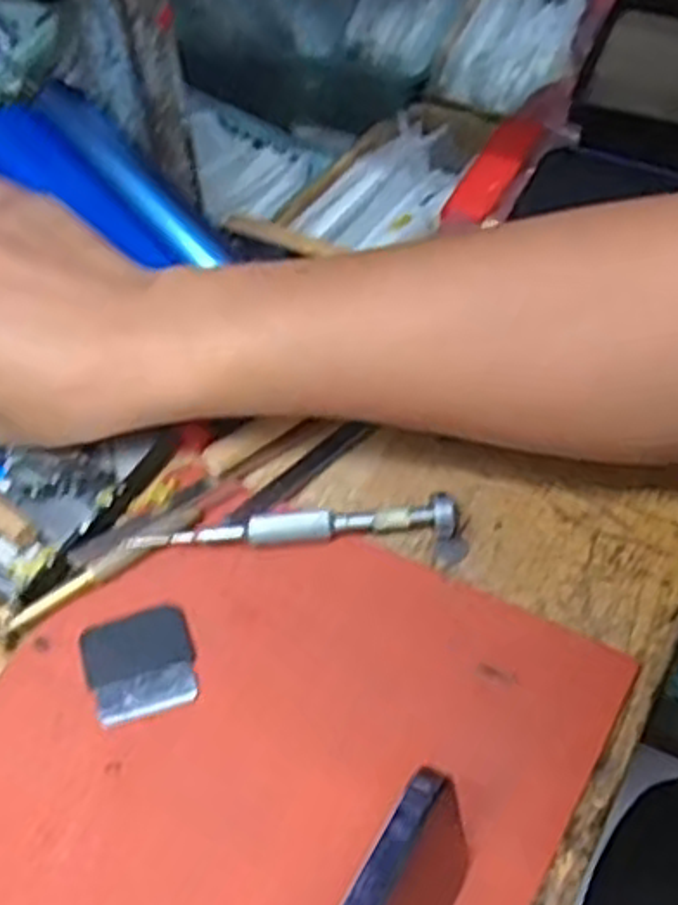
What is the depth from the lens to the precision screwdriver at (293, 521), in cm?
38.3
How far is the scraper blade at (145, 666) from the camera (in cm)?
35.8
